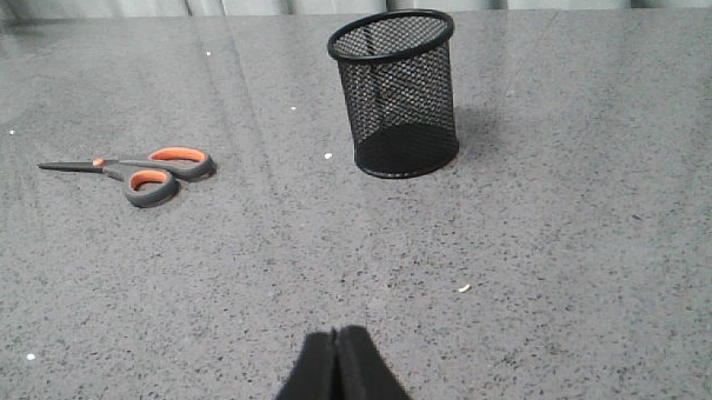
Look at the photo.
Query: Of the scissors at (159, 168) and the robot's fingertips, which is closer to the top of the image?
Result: the scissors at (159, 168)
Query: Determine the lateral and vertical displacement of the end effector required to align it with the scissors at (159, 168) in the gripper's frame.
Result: 14.9 cm left; 6.5 cm down
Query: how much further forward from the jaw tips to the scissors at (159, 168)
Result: 38.0 cm
